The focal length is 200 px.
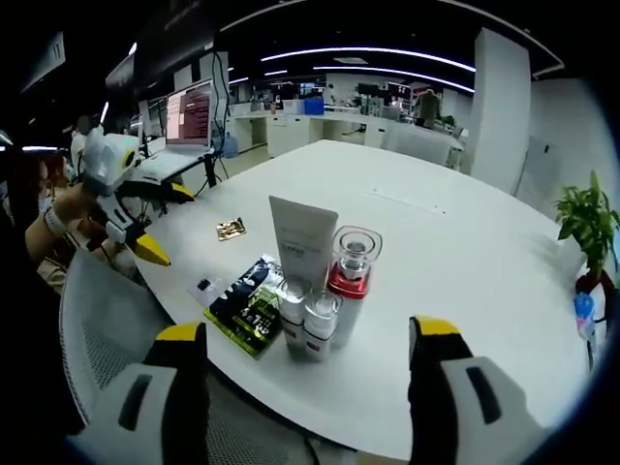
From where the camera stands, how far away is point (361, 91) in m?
4.057

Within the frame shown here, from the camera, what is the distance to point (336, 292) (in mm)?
167

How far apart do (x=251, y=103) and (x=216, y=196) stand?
3552 mm

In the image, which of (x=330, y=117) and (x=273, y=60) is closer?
(x=330, y=117)

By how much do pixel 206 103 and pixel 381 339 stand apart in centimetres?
70.6

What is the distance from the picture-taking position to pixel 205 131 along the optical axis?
0.508 meters

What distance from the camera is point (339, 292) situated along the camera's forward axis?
0.166 m

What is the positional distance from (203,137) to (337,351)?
2.105 ft

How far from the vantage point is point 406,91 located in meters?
3.279

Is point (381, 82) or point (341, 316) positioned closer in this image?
point (341, 316)

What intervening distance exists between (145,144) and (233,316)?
1.510m

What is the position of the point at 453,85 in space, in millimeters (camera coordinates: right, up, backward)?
(3719, 3723, -3148)

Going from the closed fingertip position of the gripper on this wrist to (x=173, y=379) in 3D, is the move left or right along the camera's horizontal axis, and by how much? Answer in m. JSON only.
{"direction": "left", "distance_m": 0.063}

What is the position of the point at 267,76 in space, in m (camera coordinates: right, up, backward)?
(-1.181, 4.554, -4.609)

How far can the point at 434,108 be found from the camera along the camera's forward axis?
262.3 centimetres

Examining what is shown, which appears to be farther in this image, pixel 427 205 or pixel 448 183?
pixel 448 183

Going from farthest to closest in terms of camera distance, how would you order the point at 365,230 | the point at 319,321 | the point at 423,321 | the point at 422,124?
the point at 422,124
the point at 365,230
the point at 319,321
the point at 423,321

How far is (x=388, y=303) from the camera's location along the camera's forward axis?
284 mm

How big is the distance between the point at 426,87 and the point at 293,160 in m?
5.461

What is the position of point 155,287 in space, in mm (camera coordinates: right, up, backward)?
(-290, -106, -297)

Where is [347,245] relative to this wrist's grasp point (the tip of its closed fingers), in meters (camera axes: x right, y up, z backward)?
(0.019, 0.044, -0.028)

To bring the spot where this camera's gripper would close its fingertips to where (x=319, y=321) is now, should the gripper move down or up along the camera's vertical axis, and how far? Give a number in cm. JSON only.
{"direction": "down", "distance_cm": 1.9}

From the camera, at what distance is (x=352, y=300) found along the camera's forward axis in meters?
0.168

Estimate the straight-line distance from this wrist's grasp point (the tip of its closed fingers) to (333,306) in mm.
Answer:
35

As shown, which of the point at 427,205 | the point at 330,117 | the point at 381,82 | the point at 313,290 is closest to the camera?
the point at 313,290

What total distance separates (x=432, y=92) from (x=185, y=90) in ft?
13.238

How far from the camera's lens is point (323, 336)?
169 millimetres
